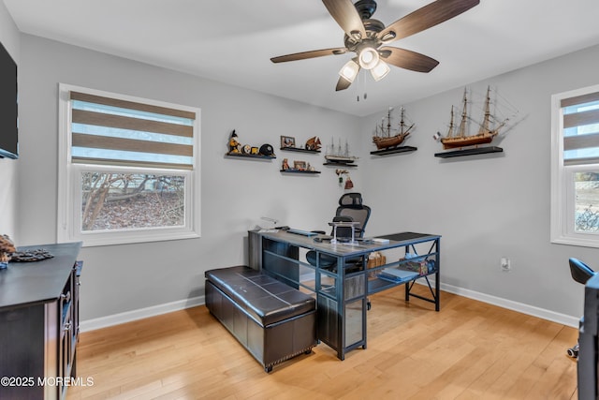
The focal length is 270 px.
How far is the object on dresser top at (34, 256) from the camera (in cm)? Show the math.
Edges: (10, 259), (53, 255)
Physical size ≈ 24.8 cm
Size in pixels = √((53 - 10)² + (259 - 255)²) = 43 px
Depth = focal length · physical size / size in pixels = 270 · 24.8 / 43 = 155.7 cm
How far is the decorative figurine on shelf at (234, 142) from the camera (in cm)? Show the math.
Edges: (234, 129), (234, 154)
Physical size ≈ 29.9 cm
Size in pixels = 154 - 129 = 25 px
Depth = focal length · physical size / size in pixels = 270 · 29.9 / 25 = 322.9 cm
